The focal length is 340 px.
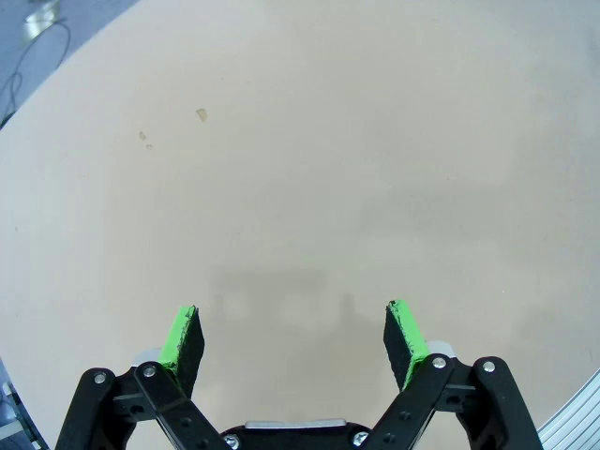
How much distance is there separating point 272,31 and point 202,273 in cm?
22.6

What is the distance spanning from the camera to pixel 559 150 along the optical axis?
0.25m

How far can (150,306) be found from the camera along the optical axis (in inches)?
10.01

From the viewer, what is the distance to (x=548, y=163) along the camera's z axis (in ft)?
0.81

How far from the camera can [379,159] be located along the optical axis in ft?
0.84

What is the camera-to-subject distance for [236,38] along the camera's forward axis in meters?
0.27

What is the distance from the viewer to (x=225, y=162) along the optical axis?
0.862ft

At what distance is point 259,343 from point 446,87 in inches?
10.45

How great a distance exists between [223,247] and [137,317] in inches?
3.81

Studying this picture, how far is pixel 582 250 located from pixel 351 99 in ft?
0.83

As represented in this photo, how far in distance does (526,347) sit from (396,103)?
23.4 cm

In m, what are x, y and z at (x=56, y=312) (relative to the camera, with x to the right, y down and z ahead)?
(-0.240, 0.069, 0.257)

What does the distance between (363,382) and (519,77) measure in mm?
314

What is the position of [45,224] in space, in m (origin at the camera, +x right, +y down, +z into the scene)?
(-0.260, -0.016, 0.266)

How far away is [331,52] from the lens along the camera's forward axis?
267 millimetres

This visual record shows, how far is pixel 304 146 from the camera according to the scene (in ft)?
0.85

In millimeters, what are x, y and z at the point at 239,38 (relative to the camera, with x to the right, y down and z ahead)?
(-63, -189, 274)

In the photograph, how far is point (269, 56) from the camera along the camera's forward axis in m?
0.27
